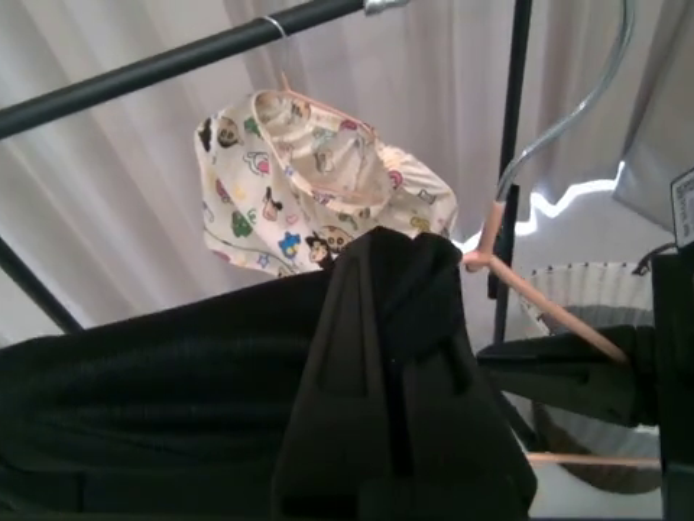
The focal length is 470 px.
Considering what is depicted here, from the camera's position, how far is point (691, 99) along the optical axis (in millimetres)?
1408

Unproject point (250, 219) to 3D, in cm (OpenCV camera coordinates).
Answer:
(-14.5, -6.2, 70.6)

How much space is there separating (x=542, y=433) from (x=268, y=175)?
93.8 cm

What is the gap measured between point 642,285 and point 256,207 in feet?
2.72

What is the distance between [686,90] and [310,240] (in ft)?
4.46

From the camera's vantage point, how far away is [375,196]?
58.1 cm

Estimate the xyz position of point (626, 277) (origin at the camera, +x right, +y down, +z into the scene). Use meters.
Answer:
(0.589, 0.035, 1.006)

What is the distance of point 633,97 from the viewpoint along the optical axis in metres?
1.35

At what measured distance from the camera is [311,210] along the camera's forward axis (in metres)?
0.64

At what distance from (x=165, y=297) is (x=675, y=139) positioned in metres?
1.61

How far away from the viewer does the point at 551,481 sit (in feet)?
3.68

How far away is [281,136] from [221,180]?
135mm

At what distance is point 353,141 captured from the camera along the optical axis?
55.1 centimetres

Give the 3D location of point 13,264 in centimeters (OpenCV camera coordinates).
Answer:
(-36.2, 0.4, 49.9)

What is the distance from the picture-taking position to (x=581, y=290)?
107.1cm

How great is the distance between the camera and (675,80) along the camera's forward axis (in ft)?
4.67

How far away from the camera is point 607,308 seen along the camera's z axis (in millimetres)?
1078

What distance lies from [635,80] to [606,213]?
1.582 ft
